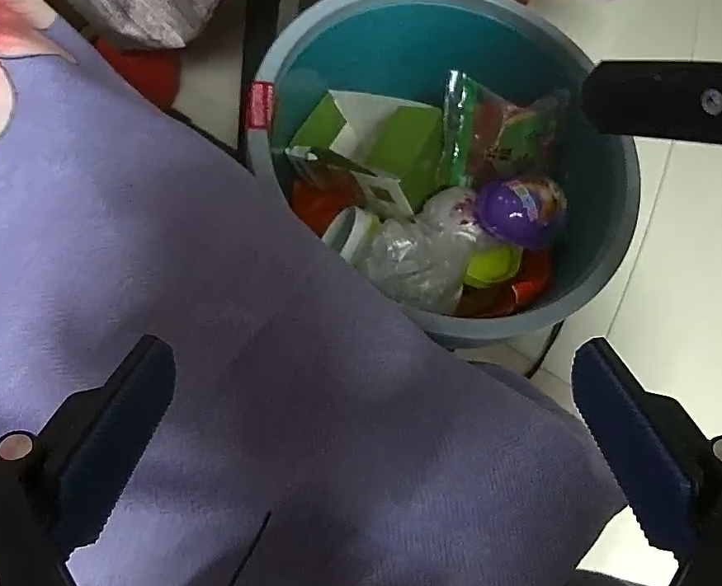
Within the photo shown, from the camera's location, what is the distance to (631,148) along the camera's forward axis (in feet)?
0.896

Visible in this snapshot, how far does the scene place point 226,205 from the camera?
0.568ft

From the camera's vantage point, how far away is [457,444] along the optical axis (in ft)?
0.515

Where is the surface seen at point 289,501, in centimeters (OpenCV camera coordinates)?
(-2.1, 6.4, 14.4)

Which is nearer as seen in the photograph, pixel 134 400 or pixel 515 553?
pixel 134 400

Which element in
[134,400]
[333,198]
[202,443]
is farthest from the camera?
[333,198]

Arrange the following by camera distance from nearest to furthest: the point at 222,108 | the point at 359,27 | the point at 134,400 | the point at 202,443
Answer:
1. the point at 134,400
2. the point at 202,443
3. the point at 359,27
4. the point at 222,108

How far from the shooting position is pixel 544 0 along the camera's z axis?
87.2 cm

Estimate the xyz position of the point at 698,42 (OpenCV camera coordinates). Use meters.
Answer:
(0.820, -0.565, 0.909)

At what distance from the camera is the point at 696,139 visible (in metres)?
0.090

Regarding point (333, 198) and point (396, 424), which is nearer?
point (396, 424)

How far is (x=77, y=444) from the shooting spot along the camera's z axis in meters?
0.073

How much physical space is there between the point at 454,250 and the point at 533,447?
0.459ft

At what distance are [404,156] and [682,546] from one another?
10.07 inches

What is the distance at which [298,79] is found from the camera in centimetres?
28.7

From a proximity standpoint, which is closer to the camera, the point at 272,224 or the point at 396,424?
the point at 396,424

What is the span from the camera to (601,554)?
0.630 meters

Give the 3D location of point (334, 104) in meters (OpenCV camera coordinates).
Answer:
(-0.019, -0.133, 0.342)

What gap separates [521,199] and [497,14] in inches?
5.23

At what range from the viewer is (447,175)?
30.5 centimetres

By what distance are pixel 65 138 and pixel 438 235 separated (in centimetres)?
19.5

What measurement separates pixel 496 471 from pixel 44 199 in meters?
0.180

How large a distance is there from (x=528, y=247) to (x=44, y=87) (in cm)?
26.4
